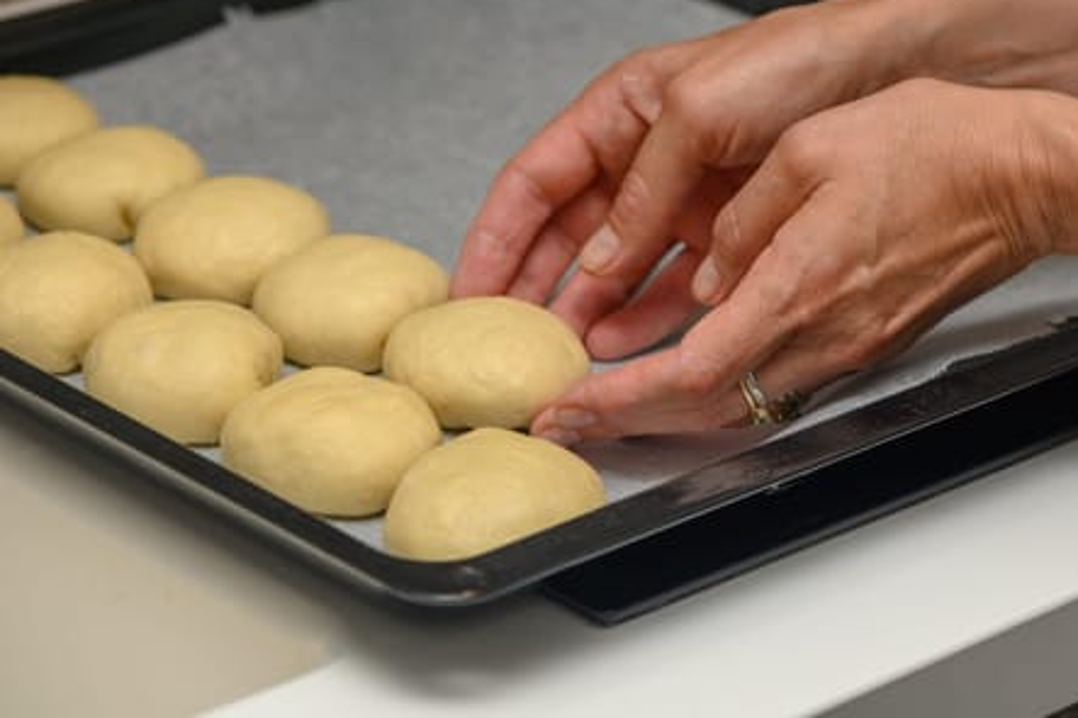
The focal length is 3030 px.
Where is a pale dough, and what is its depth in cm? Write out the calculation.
Location: (487, 495)
Opposite edges: (385, 522), (592, 468)
Apparent span = √((592 - 385)² + (522 - 468)²) = 214 px
True span ≈ 6.0 cm
Depth = focal length · true span / apparent span = 3030 · 6.0 / 214 = 85.0 cm
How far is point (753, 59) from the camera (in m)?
0.930
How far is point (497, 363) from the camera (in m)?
0.925
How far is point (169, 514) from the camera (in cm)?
86.8
